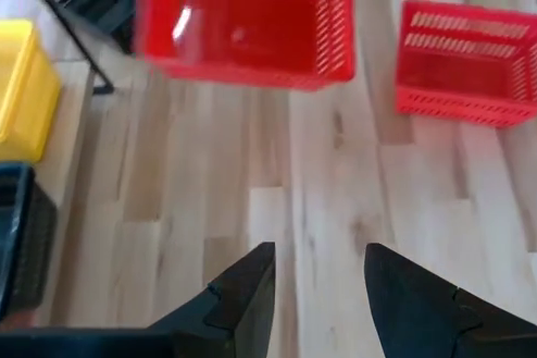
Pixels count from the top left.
Aligning the claw with the red basket @ [477, 72] in the gripper frame takes 19.9 centimetres right and 5.5 centimetres up.
The approach depth from the fingertips to the red basket @ [477, 72] is about 33.3 centimetres.
